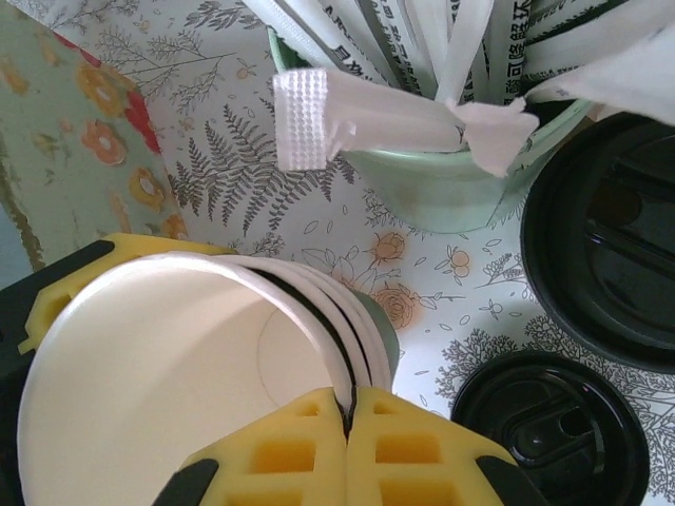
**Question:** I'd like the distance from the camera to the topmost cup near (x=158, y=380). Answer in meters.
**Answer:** About 0.133 meters from the camera.

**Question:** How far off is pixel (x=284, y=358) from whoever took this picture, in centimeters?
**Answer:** Pixel (x=284, y=358) sits about 15.9 centimeters away.

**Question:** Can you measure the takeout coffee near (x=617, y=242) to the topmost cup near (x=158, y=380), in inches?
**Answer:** They're about 6.0 inches apart.

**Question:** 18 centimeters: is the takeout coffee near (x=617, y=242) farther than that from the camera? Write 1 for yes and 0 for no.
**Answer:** 0

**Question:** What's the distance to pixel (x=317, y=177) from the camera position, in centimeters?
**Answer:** Estimated at 28.6 centimeters.

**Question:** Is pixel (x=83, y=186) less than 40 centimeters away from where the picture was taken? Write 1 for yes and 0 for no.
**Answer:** 1

